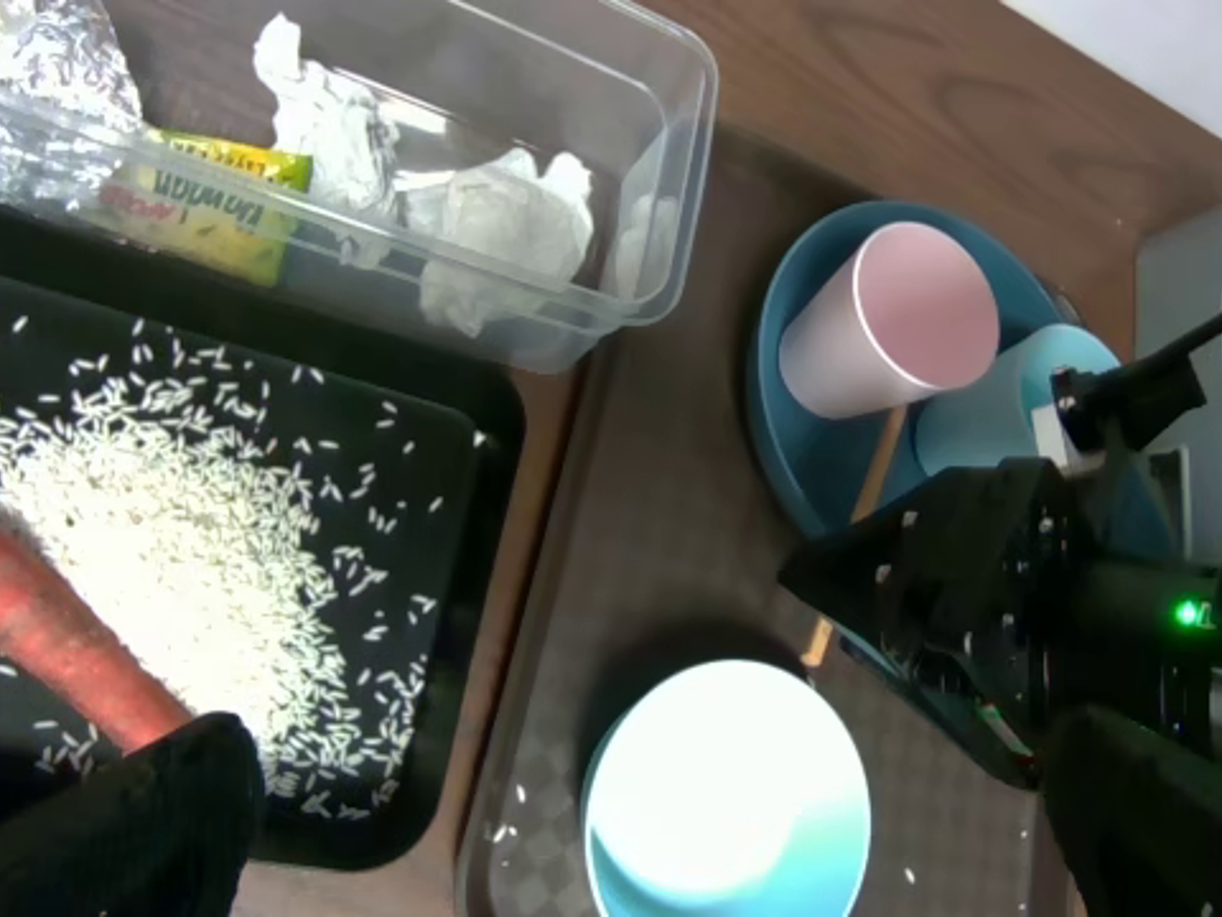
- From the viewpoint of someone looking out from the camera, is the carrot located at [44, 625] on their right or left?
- Left
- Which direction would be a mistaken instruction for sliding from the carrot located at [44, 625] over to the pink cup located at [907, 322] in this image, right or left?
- Left
